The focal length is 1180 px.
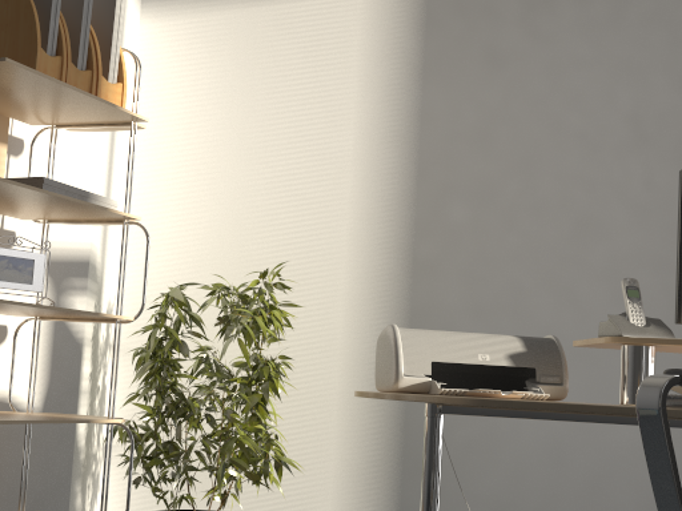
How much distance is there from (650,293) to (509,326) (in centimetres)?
56

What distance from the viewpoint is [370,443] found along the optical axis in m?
4.28

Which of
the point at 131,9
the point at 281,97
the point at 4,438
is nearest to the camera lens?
the point at 4,438

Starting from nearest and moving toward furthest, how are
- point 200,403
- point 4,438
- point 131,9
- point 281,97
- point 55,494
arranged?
point 4,438, point 55,494, point 200,403, point 131,9, point 281,97

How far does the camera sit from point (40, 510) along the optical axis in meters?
3.28

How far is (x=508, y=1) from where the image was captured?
177 inches

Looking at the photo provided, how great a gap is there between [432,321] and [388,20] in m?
1.15

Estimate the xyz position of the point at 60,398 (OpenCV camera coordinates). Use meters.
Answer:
(-0.79, 0.40, 3.36)

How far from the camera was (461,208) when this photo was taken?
440cm

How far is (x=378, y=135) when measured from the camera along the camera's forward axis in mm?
4405

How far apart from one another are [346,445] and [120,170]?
49.6 inches

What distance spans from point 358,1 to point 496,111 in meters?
0.66

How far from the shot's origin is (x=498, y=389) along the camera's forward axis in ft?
9.14

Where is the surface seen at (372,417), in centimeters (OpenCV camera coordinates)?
(12, 59, 429)

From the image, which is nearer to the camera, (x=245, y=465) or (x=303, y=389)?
(x=245, y=465)

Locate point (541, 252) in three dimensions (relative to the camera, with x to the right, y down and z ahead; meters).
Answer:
(0.75, -0.01, 4.41)

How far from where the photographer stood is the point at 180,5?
4397 millimetres

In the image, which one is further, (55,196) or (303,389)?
(303,389)

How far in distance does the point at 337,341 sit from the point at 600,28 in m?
1.57

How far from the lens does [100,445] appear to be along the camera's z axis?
160 inches

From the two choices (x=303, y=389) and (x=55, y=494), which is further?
(x=303, y=389)

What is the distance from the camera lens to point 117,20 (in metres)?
2.96

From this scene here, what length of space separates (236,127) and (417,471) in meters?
1.43
